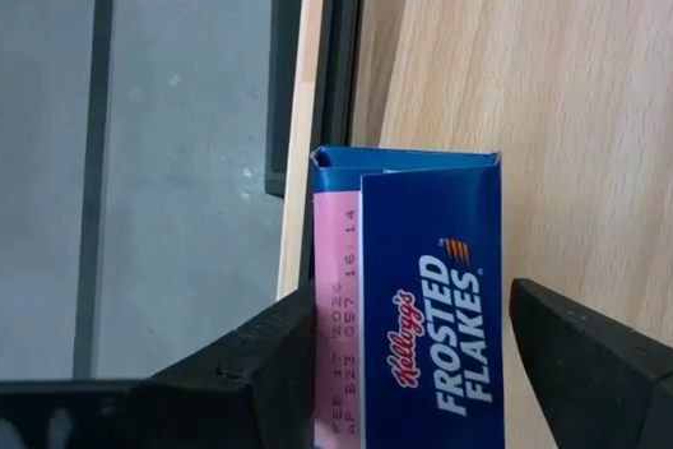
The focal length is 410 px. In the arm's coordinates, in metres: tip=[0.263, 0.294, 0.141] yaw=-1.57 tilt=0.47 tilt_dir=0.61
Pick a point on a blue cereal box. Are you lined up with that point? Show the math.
Blue cereal box: pixel (404, 202)
Where the gripper would land: (422, 295)
Offset right in the image ~ 0.001 m
Offset up in the image ~ 0.023 m
Image right, in the arm's axes = (cos(yaw), sin(yaw)) = (cos(-1.57), sin(-1.57)) = (0.001, -1.000)
Image up, in the arm's axes = (-sin(yaw), cos(yaw)) = (1.000, 0.001)
Move = offset right * image right + offset up * image up = 0.001 * (0.001, -1.000) + 0.023 * (1.000, 0.001) = (0.023, -0.001) m
Target = tip + move = (0.263, 0.294) + (0.023, -0.001) = (0.286, 0.293) m
Distance to move = sqrt(0.023**2 + (-0.001)**2) = 0.023 m
Lined up (within 0.02 m)? 0.023 >= 0.02, so no
